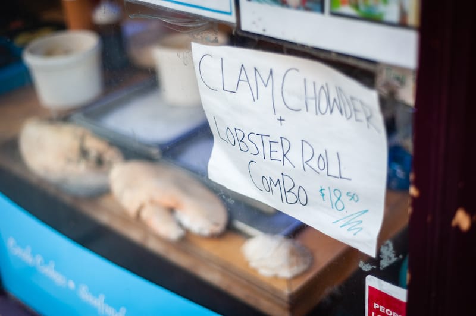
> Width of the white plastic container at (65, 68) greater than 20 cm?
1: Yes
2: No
2
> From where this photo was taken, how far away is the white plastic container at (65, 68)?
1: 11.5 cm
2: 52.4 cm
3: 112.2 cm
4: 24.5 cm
3
